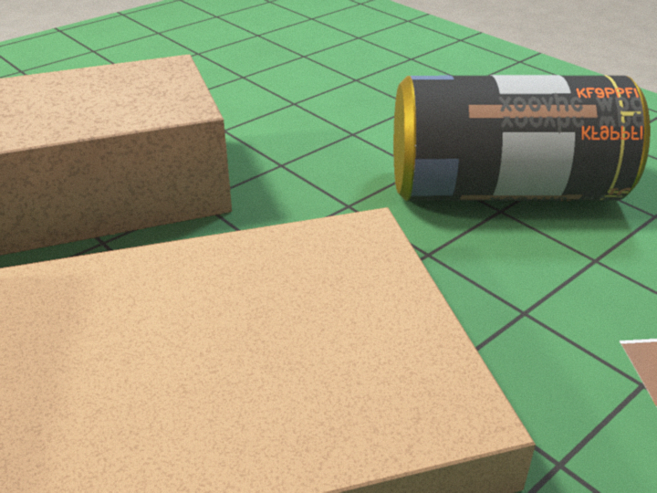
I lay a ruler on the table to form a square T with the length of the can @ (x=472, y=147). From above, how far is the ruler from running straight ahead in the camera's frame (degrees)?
1
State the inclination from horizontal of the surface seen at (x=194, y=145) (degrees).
90
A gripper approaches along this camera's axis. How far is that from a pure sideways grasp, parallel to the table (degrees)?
37
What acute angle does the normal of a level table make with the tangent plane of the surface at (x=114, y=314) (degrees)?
90
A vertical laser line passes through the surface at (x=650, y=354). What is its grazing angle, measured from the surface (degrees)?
90
